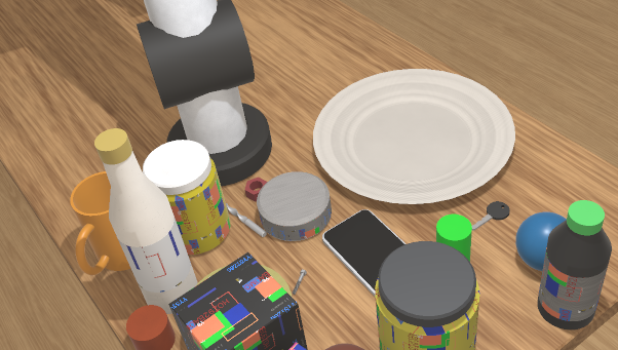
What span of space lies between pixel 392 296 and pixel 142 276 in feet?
0.918

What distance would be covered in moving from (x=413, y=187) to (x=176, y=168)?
281mm

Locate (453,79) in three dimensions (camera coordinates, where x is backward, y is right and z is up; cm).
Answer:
(-100.9, 19.3, 12.8)

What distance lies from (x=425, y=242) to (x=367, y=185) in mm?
240

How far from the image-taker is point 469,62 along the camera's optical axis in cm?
224.5

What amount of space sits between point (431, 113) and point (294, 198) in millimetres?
241

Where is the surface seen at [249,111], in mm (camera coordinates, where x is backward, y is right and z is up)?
(-983, -77, 84)

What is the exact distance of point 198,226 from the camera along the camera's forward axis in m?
0.830

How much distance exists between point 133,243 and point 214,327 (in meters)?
0.211

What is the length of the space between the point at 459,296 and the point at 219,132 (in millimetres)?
402

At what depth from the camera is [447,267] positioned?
64.1 centimetres

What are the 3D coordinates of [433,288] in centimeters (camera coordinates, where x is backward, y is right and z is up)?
(-62.7, 10.3, -9.4)

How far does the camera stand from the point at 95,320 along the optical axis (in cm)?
173.2

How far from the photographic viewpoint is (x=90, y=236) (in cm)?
82.6

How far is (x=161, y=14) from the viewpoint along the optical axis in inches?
31.99

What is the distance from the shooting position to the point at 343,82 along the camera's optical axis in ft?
3.474

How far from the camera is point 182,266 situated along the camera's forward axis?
30.75 inches

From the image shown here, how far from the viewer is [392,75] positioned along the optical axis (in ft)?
3.375
